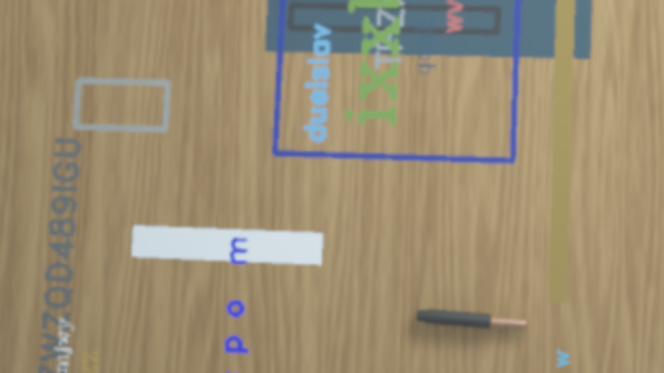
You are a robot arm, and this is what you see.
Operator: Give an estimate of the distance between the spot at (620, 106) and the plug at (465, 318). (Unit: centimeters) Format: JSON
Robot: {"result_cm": 13.0}
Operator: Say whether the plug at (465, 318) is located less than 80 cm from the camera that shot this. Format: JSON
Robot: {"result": true}
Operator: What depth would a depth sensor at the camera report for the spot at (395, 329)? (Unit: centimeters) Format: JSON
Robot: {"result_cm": 37.0}
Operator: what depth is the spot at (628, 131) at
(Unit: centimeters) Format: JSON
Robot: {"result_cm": 35.0}
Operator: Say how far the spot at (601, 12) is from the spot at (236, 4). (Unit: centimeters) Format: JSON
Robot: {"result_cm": 18.8}
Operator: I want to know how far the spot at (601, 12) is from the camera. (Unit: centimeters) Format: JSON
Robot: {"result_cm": 35.5}
